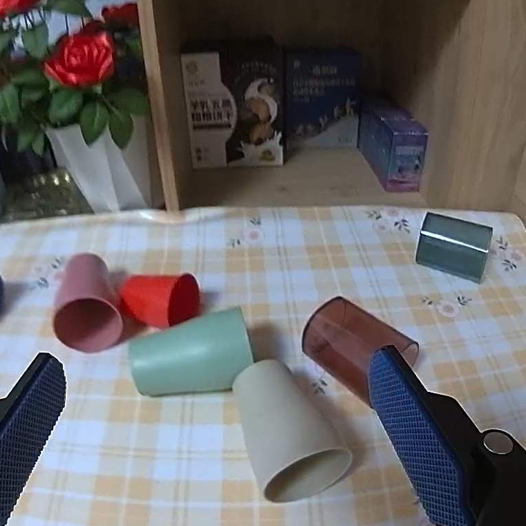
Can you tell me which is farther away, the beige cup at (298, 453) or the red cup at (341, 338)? the red cup
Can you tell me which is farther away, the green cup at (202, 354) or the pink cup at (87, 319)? the pink cup
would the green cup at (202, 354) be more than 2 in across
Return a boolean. true
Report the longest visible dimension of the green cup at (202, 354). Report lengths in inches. 4.2 in
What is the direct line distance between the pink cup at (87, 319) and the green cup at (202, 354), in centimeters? 16.6 cm
